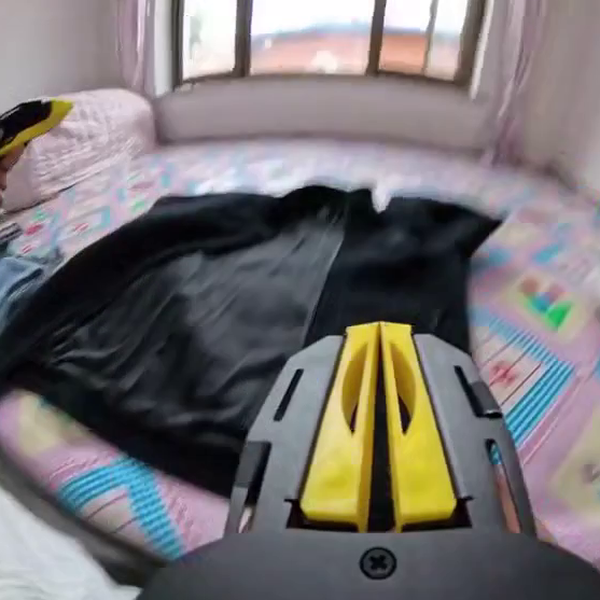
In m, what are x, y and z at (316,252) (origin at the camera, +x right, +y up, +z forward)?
(0.031, 0.098, 0.628)

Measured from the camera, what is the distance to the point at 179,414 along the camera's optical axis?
356 millimetres

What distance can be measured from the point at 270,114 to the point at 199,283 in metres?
1.891

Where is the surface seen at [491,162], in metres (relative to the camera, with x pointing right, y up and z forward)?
(1.188, 0.959, 1.623)

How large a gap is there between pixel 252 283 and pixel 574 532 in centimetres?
61.3

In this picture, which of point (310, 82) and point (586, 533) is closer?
point (586, 533)

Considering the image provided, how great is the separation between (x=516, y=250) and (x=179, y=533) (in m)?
0.898

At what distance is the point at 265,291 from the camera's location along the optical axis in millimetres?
532

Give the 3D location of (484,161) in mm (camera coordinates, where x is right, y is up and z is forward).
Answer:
(1126, 951, 1621)

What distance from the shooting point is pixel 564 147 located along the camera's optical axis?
1391mm

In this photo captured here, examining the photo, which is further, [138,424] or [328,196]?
[328,196]

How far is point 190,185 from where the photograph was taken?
1160 millimetres

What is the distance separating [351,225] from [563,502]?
669 millimetres

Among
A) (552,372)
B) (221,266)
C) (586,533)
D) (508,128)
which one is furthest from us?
(508,128)

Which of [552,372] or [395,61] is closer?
[552,372]

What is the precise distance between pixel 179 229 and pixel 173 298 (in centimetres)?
18.3

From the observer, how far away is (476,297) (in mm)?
510

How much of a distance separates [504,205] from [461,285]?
2.502 feet

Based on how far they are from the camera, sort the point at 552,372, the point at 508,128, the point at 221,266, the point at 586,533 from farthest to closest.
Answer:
the point at 508,128
the point at 221,266
the point at 552,372
the point at 586,533

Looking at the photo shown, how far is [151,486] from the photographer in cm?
30.5

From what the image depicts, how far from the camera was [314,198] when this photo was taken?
0.794 metres

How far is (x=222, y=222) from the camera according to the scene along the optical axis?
0.653 m

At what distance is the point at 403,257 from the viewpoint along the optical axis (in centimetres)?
54.6
